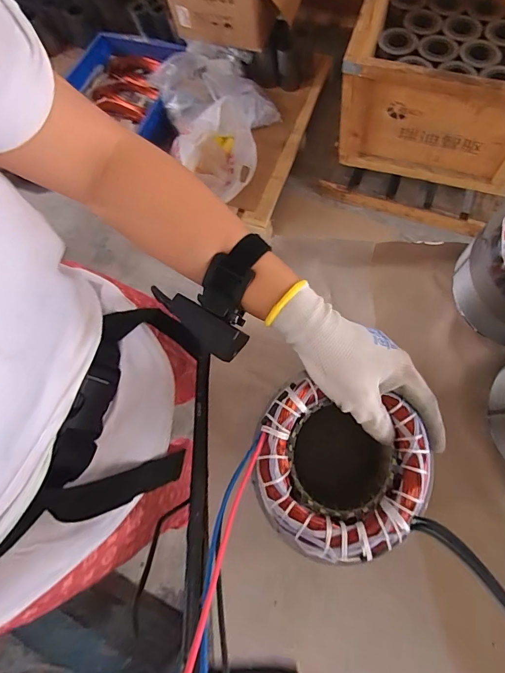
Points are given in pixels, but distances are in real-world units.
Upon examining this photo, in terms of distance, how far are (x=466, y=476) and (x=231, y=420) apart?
288mm

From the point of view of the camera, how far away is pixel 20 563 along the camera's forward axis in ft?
1.188

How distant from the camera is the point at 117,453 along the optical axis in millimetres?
377

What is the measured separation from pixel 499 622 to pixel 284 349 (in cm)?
36.6

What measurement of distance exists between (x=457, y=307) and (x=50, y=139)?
1.566ft

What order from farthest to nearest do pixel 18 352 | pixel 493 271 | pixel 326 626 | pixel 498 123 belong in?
pixel 498 123
pixel 326 626
pixel 493 271
pixel 18 352

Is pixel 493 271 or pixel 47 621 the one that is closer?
pixel 493 271

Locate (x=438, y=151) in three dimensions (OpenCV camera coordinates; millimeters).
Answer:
(622, -619, 1077)

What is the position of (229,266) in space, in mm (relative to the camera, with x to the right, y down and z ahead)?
(-14, -60, 305)

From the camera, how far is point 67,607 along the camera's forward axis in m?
1.147

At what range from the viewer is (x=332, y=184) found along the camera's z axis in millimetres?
1409

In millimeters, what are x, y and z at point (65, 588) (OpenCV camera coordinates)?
(-172, 237, 470)

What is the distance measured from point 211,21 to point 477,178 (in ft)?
3.834

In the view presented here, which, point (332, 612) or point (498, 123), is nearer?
point (332, 612)

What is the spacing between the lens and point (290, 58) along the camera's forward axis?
138.3 centimetres

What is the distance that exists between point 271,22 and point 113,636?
187.1 cm

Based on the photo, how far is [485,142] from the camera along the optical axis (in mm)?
971

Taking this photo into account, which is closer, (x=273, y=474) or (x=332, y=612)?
(x=273, y=474)

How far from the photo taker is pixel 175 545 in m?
1.241

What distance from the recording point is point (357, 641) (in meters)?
0.430

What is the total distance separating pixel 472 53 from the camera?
115.3 centimetres

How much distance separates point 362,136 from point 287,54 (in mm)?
585

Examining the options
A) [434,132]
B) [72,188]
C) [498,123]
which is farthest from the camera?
[434,132]
